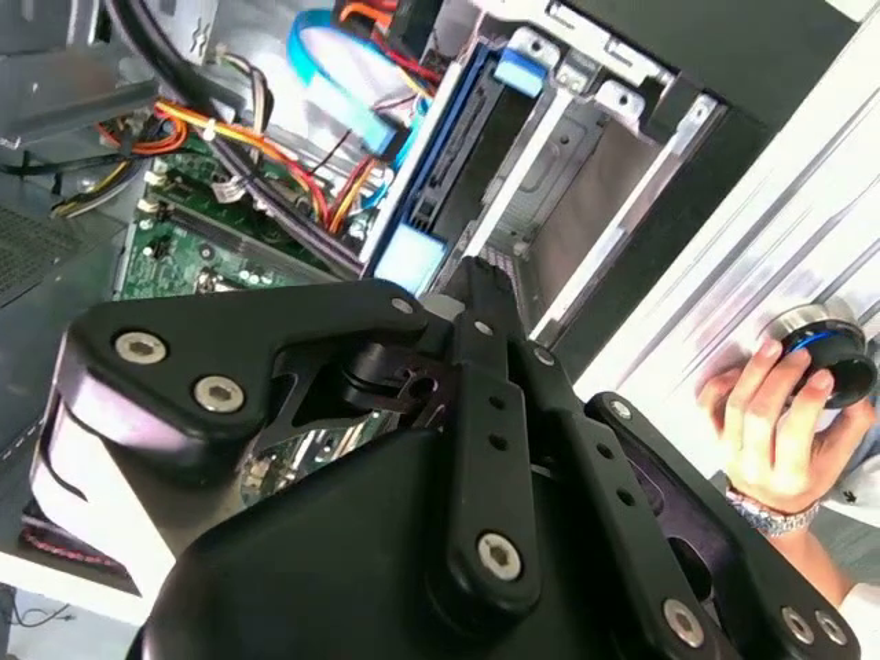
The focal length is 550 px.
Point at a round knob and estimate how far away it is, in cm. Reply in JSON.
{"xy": [828, 352], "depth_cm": 37.0}
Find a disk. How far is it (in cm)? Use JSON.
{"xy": [436, 153], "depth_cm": 21.0}
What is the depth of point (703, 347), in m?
0.424
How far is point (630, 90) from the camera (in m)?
0.185
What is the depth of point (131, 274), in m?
0.395
